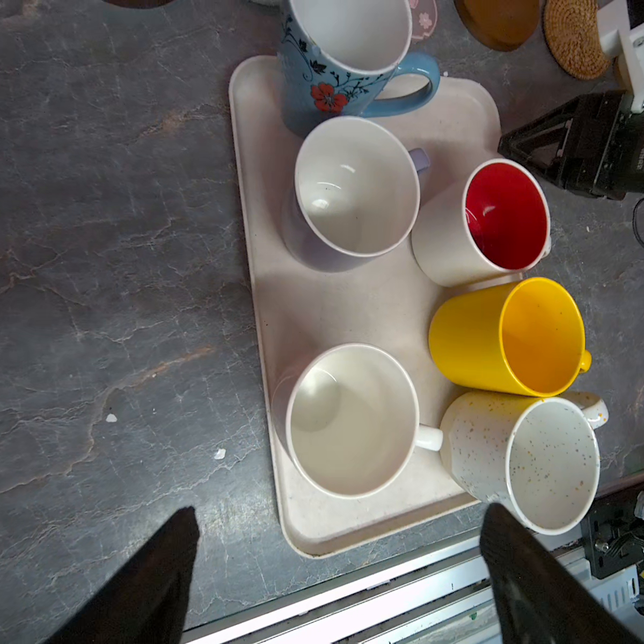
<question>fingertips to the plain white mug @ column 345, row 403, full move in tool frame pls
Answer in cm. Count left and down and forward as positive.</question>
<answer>(-0.5, 10.3, 17.2)</answer>
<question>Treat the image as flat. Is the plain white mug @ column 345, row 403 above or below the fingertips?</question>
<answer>Above.</answer>
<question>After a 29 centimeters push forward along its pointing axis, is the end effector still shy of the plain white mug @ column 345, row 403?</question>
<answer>Nope.</answer>
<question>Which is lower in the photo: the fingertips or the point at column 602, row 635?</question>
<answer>The point at column 602, row 635.</answer>
